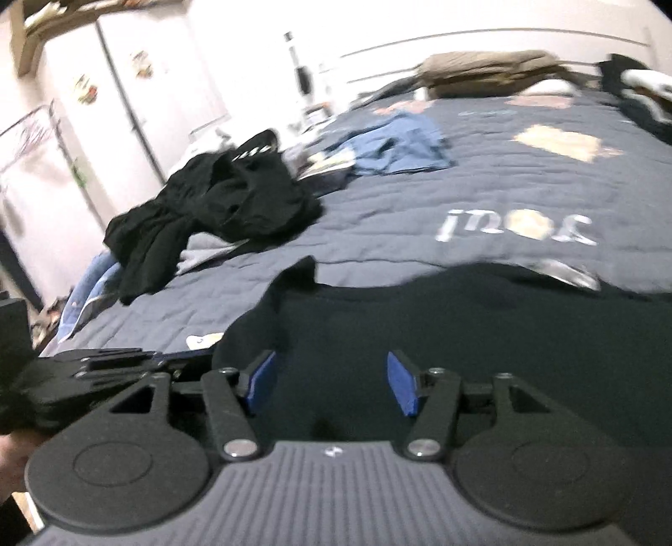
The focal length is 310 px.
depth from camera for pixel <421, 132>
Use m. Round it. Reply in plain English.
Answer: Around 0.58 m.
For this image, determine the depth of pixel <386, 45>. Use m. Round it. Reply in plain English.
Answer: It's 1.27 m away.
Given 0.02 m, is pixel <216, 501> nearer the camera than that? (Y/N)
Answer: N
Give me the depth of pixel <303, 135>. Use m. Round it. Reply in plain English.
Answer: About 0.98 m.
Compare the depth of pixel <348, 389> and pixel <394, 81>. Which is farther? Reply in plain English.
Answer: pixel <394, 81>
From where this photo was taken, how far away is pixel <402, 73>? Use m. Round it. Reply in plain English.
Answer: Roughly 1.33 m from the viewpoint.
